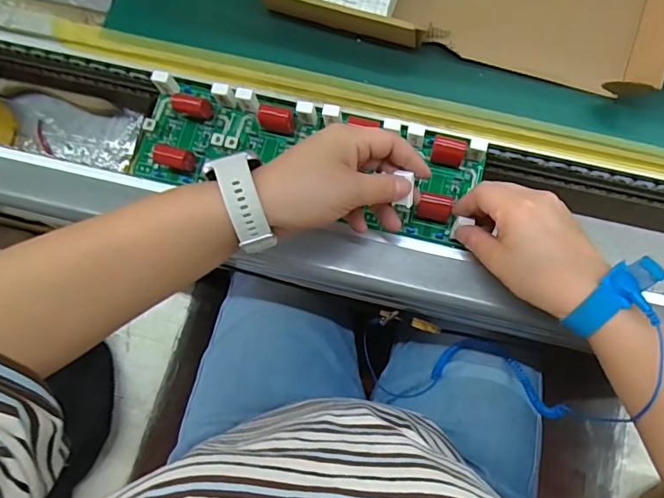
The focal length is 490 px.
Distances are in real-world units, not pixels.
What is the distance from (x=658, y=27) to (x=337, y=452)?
411 millimetres

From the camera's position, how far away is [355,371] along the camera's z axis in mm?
579

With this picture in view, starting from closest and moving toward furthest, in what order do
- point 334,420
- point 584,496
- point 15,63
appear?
point 334,420, point 15,63, point 584,496

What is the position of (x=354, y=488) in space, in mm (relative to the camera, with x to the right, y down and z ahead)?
(13, 130, 263)

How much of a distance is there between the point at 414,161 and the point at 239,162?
122mm

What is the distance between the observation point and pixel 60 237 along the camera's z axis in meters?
0.31

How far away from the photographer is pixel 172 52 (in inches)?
17.66

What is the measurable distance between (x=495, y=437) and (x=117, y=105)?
1.696 feet

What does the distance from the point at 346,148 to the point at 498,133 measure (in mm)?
160

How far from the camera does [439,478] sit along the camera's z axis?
0.893 ft

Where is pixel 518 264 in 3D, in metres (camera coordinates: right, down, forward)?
(0.126, 0.010, 0.314)

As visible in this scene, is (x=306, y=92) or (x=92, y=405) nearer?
(x=306, y=92)

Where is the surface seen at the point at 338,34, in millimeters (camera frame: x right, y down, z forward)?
(8, -192, 439)

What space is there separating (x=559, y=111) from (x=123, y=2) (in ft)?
1.32

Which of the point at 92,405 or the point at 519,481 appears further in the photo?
the point at 92,405

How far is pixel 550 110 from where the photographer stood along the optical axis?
40.3cm

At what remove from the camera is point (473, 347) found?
20.30 inches

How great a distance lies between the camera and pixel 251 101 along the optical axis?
0.42 meters

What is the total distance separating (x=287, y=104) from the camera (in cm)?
43.9

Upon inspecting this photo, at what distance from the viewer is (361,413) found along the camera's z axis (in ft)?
1.14

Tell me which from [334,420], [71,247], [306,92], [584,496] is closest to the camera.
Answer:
[71,247]

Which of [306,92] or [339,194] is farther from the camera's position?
[306,92]

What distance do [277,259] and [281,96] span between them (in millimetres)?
146
